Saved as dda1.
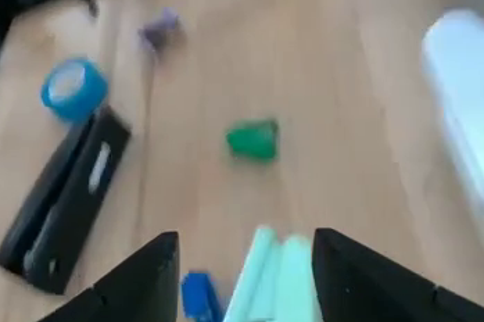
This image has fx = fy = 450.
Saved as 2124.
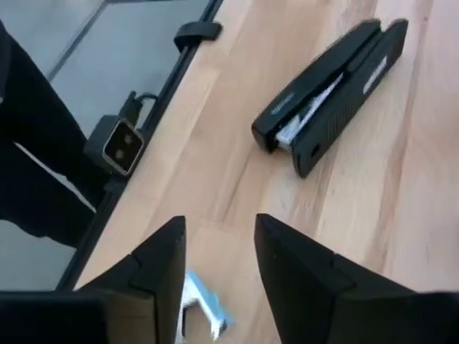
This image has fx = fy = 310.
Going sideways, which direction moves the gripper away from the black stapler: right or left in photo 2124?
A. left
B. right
A.
